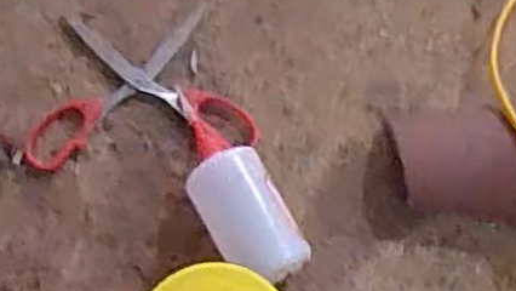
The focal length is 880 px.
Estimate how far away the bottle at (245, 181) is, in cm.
60.7
